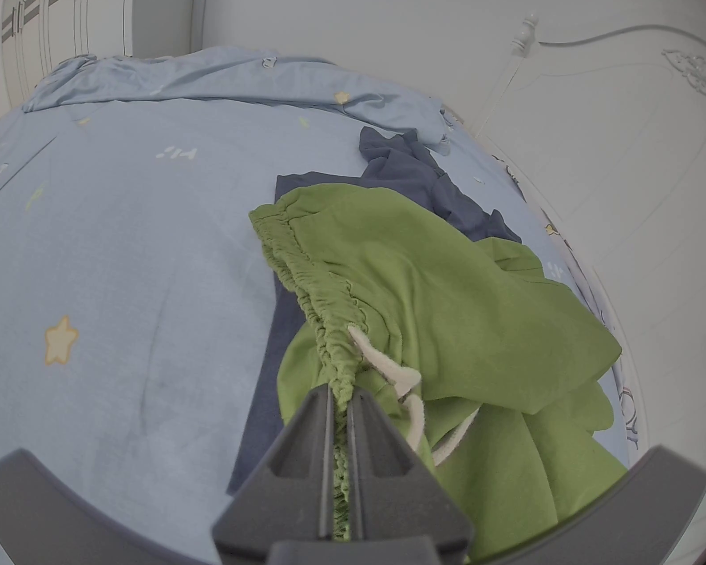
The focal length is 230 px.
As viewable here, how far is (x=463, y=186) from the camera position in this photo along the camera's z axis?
1.248ft

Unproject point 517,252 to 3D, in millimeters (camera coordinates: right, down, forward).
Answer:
(195, -33, 240)

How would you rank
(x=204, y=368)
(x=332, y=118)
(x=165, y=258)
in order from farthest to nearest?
(x=332, y=118) → (x=165, y=258) → (x=204, y=368)

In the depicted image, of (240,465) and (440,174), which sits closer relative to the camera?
(240,465)

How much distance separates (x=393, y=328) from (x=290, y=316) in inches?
2.71

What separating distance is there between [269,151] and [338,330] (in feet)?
0.867

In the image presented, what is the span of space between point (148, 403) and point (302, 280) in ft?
0.385

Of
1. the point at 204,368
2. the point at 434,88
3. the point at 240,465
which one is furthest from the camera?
the point at 434,88

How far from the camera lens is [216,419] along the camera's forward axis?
0.105 meters

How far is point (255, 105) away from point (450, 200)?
38.2 centimetres

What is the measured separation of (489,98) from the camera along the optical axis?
65.2 cm

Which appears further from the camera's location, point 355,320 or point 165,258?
point 165,258

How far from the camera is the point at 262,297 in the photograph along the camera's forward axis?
0.155 metres

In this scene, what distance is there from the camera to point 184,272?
0.469 feet

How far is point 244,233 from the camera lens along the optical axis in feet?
0.586

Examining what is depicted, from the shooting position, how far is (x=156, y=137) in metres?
0.213

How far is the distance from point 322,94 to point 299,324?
471 millimetres

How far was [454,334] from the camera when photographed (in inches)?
4.94

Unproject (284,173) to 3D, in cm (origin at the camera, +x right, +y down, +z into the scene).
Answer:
(-7.8, -12.5, 24.1)

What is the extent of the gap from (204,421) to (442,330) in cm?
14.3

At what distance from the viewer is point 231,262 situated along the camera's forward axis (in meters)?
0.161

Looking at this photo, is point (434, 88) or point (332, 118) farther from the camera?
point (434, 88)

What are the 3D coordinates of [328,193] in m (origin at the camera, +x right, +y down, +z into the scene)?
(-0.019, -0.072, 0.177)
